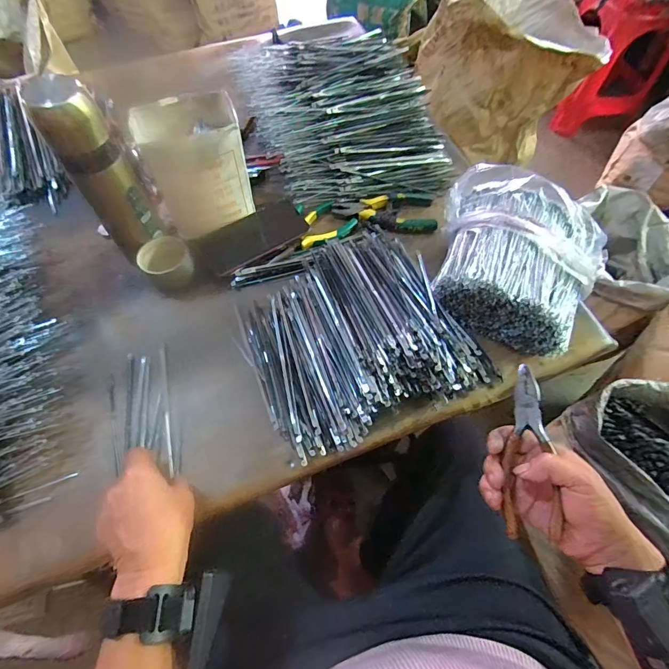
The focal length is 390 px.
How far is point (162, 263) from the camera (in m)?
0.50
